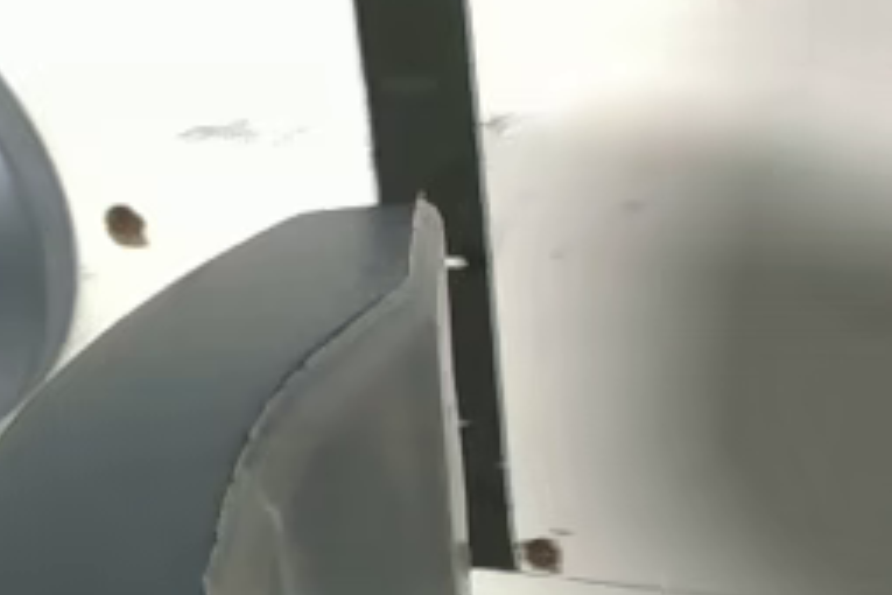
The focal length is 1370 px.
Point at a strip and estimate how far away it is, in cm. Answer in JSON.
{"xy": [407, 61], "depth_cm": 23.0}
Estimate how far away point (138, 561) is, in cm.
8.0
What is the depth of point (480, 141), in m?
0.233
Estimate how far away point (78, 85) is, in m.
0.250
